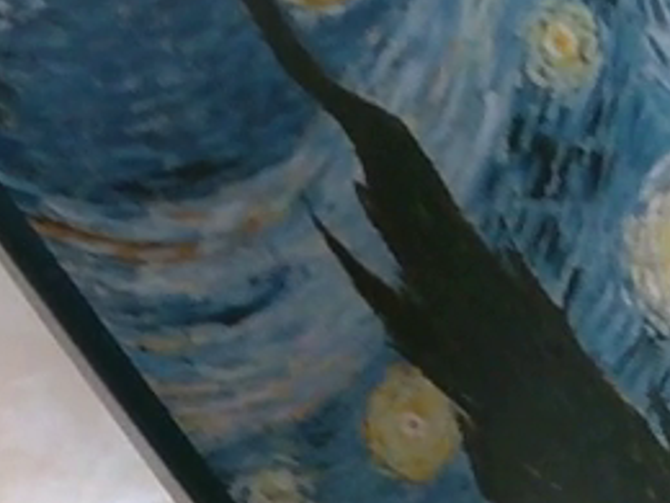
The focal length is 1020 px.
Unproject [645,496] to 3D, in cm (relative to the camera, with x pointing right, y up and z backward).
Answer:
(3.3, -2.6, -11.7)

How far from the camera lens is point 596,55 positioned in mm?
113

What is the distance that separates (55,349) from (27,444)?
16mm

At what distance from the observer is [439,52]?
10.7cm

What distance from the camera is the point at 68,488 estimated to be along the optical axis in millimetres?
164

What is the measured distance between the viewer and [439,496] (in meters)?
0.11

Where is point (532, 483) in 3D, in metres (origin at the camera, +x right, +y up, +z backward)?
(0.020, -0.024, -0.112)

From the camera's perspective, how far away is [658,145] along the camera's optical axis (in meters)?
0.12

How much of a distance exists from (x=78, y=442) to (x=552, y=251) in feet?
0.29

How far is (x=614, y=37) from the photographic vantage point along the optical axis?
114 mm

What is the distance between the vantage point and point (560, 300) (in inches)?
4.43

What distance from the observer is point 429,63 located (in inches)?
4.20

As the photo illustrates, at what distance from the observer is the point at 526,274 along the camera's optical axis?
0.11 metres

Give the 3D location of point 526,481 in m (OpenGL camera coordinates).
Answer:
(0.020, -0.024, -0.112)
